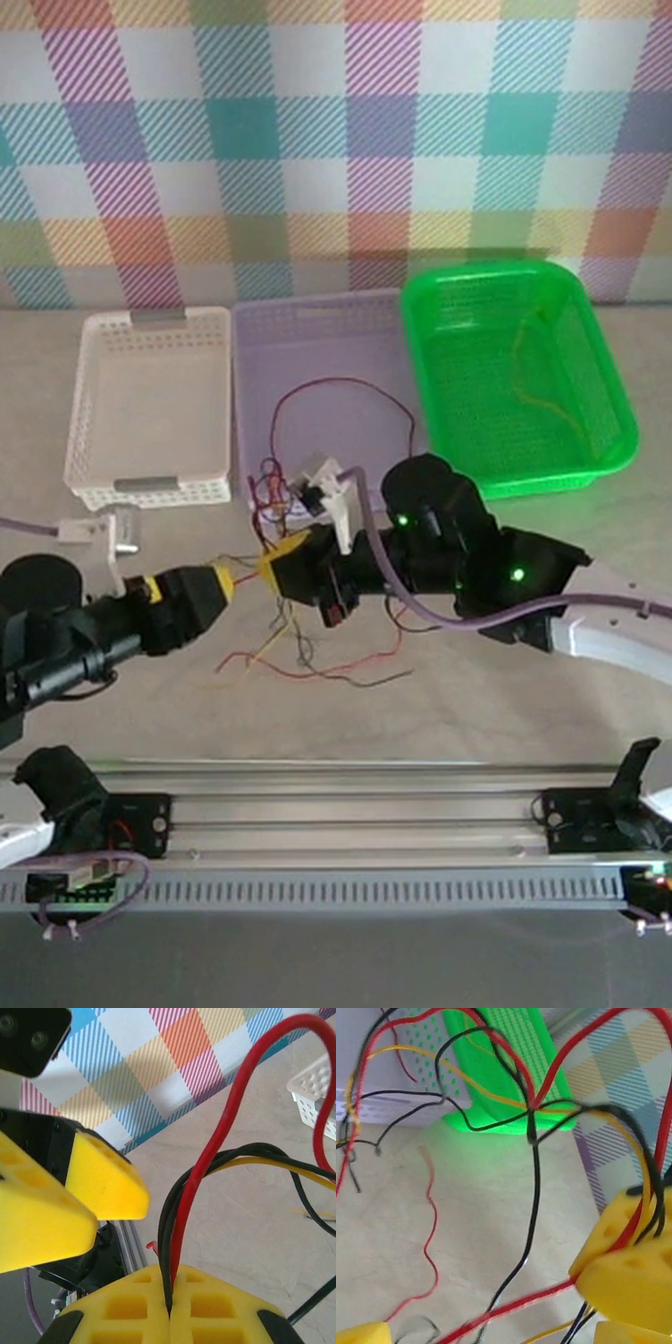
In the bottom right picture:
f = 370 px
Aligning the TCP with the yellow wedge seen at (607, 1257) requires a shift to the right.
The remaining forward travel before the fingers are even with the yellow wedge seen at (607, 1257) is 0.030 meters.
